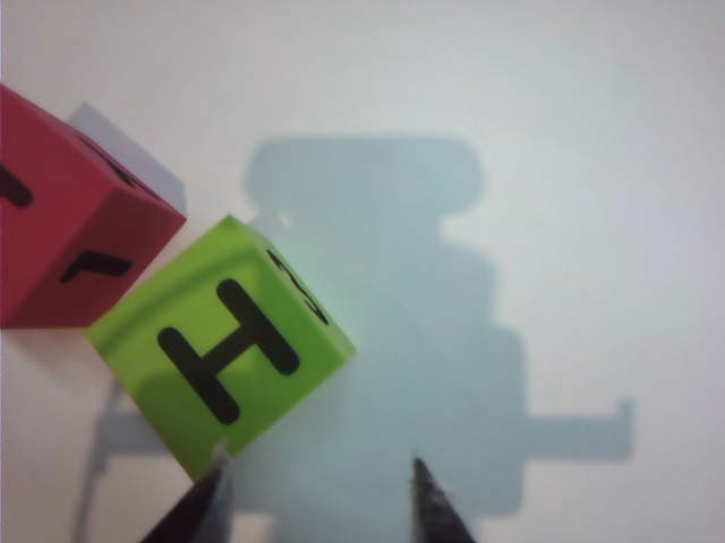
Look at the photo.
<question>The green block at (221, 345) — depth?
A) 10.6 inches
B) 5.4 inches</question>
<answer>B</answer>
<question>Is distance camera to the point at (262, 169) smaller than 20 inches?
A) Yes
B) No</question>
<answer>A</answer>
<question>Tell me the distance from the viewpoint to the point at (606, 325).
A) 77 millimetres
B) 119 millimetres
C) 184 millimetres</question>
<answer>C</answer>
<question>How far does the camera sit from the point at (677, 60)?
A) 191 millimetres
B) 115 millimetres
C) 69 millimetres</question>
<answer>A</answer>
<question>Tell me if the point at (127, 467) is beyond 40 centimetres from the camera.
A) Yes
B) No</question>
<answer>B</answer>
